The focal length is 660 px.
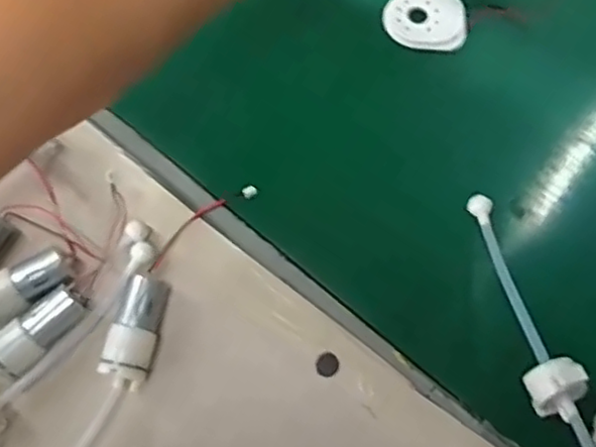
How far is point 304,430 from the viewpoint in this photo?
15.16 inches

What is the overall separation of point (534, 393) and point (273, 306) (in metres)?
0.151

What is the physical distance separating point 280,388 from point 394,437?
69mm

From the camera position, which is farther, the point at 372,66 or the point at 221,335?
the point at 372,66

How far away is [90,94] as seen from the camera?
266 mm

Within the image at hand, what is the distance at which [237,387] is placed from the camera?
393mm

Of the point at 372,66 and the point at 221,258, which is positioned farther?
the point at 372,66

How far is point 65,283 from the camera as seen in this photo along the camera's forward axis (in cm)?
39.4

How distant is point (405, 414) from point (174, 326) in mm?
143

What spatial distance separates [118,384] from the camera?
1.243 ft

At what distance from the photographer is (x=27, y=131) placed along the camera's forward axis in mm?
248

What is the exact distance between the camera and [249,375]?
394mm

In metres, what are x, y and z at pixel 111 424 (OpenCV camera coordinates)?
(-0.106, 0.113, 0.386)

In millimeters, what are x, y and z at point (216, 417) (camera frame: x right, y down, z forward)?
(-47, 110, 389)

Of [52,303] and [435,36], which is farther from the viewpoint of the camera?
[435,36]

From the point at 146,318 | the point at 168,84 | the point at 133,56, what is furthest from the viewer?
the point at 168,84

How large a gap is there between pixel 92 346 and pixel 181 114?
17.3 centimetres

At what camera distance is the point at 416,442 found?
375 mm

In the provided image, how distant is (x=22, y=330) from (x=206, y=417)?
0.376 feet

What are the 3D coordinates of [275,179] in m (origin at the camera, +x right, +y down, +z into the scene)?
(-0.017, -0.035, 0.519)

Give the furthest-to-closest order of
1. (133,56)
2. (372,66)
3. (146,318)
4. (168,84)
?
(372,66) > (168,84) > (146,318) > (133,56)

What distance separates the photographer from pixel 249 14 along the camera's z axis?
469 millimetres

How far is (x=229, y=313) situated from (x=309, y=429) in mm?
80
